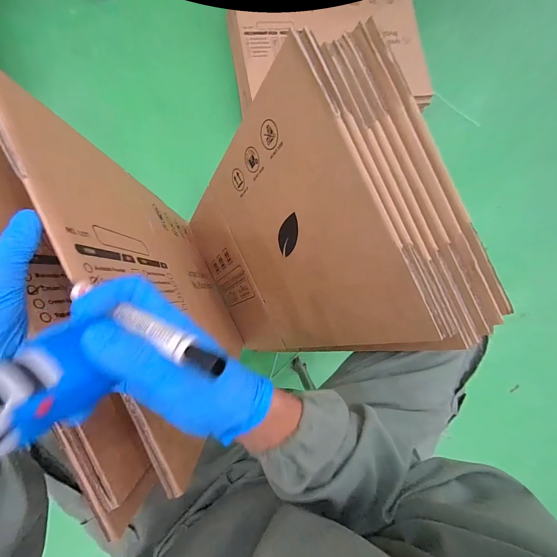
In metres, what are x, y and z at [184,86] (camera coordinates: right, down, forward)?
(-0.303, -0.620, 0.853)

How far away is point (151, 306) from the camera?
0.18 m

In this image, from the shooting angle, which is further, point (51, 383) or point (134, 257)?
point (134, 257)

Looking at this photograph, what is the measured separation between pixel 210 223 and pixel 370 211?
0.46 meters

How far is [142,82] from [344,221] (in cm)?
86.3

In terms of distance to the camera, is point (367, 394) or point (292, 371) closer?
point (367, 394)

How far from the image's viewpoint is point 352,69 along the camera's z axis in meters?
0.34

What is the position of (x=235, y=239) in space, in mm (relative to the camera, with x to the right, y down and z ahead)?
(-100, -91, 612)

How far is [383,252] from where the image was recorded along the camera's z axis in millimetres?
340

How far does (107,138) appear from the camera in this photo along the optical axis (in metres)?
0.76

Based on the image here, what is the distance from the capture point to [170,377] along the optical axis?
0.514ft

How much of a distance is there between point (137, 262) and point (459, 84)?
1141 mm

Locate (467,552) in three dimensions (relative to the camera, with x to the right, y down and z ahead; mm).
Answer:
(124, 179, 173)

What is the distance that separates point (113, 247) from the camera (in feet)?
1.01

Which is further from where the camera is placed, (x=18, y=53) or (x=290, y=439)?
(x=18, y=53)

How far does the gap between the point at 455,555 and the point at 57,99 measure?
3.644 feet

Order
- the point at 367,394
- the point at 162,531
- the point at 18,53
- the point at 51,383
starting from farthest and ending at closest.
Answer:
the point at 18,53 → the point at 367,394 → the point at 162,531 → the point at 51,383

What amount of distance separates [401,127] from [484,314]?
258 millimetres

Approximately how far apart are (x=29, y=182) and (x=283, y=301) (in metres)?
0.43

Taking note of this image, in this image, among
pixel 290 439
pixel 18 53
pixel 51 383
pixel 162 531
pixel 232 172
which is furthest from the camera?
pixel 18 53

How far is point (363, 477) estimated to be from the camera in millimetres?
238

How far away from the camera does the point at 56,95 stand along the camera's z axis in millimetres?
712

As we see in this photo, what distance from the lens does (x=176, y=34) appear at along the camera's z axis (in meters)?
0.90
